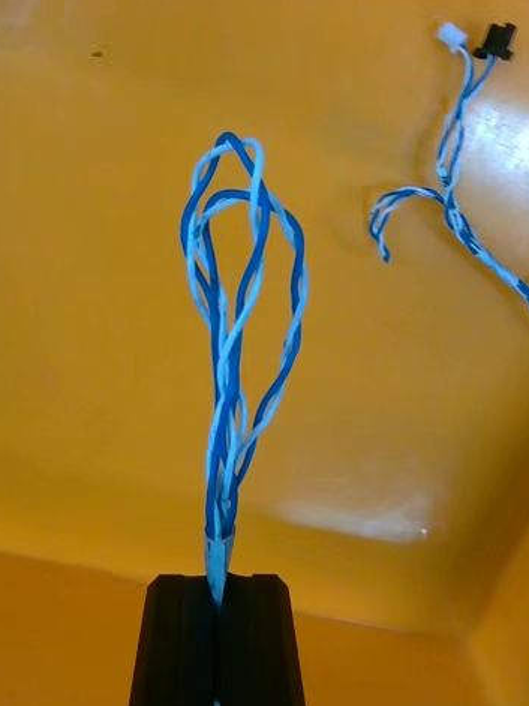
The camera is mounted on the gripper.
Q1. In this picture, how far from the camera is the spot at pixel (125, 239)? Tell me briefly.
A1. 0.199 m.

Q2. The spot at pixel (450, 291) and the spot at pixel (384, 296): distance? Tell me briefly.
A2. About 0.025 m, straight-line.

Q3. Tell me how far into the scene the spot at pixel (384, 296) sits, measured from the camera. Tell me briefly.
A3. It's 0.220 m away.

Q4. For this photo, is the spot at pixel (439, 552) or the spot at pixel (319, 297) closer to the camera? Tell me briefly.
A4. The spot at pixel (319, 297) is nearer.

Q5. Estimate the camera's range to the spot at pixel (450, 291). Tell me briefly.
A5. 0.223 m, roughly.

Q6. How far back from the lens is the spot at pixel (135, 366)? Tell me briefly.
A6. It's about 0.219 m away.

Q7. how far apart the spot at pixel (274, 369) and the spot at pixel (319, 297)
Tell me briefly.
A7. Just about 0.032 m.

